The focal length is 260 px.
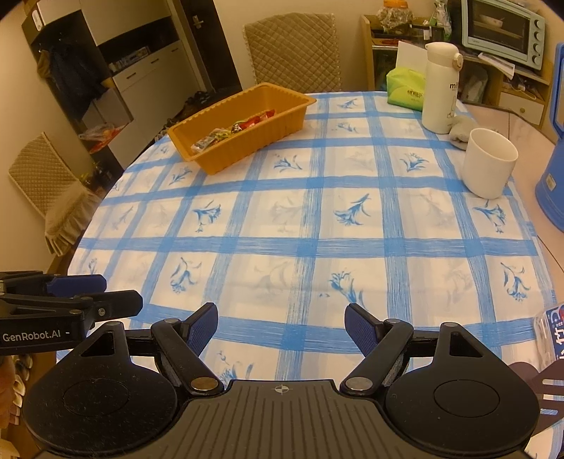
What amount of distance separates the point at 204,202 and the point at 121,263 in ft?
0.60

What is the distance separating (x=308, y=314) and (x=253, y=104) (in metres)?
0.52

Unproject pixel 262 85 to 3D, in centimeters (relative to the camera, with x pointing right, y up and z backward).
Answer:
(-4.8, 38.8, -56.2)

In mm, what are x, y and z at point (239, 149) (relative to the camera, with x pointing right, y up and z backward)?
(-76, 173, -457)

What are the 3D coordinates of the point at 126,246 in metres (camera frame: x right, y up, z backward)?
(-0.279, -0.004, -0.415)

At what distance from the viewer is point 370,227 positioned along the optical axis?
33.0 centimetres

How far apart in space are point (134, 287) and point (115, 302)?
23.1cm

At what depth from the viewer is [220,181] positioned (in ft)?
1.49

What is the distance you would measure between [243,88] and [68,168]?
146.4cm

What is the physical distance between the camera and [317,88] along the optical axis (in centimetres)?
110.5

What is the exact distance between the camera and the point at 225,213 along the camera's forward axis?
403 millimetres

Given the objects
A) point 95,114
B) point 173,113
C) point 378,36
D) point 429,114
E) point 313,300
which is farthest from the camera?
point 173,113

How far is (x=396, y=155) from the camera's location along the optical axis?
15.90 inches

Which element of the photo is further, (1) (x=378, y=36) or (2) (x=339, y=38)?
(2) (x=339, y=38)

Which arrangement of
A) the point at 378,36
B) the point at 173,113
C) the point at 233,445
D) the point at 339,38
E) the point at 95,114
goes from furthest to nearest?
the point at 173,113 → the point at 95,114 → the point at 339,38 → the point at 378,36 → the point at 233,445

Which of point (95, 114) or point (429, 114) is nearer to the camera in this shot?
point (429, 114)

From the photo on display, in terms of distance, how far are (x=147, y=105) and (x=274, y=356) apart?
2.67 meters

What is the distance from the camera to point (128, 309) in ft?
0.53

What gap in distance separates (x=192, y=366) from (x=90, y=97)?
2.60 metres

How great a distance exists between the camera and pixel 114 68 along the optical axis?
1.74 metres

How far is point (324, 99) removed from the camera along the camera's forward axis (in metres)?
0.58

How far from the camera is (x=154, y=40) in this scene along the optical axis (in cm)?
201.5

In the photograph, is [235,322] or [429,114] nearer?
[235,322]
